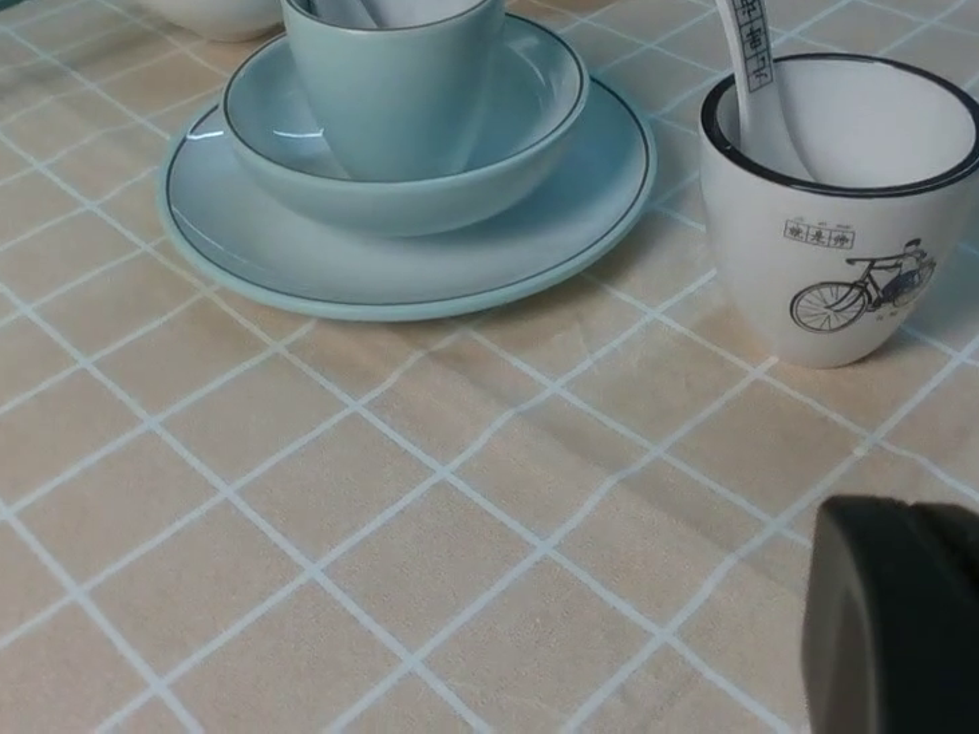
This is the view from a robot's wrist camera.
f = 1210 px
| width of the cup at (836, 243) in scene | 6.9 centimetres |
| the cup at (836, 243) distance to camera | 31.8 centimetres |
